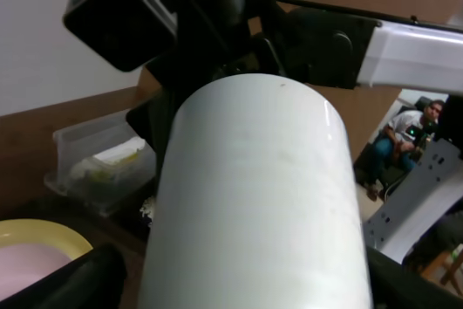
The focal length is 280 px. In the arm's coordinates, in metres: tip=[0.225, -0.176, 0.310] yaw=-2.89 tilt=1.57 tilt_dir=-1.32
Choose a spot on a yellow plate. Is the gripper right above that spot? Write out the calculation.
Yellow plate: at (2, 234)
Where the gripper would land: (235, 257)
Gap right in the image ≈ -0.221 m
Gap up in the image ≈ 0.223 m
Image right, in the arm's axes = (cos(yaw), sin(yaw)) = (cos(-2.89), sin(-2.89)) = (-0.969, -0.249)
Image up, in the arm's axes = (-sin(yaw), cos(yaw)) = (0.249, -0.969)
Move = gap right * image right + gap up * image up = -0.221 * (-0.969, -0.249) + 0.223 * (0.249, -0.969) = (0.270, -0.161) m
Target = tip + move = (0.225, -0.176) + (0.270, -0.161) = (0.495, -0.337) m
Length of the move = sqrt(0.270^2 + (-0.161)^2) = 0.314 m
Lined up (within 0.02 m)? 0.314 >= 0.02, so no
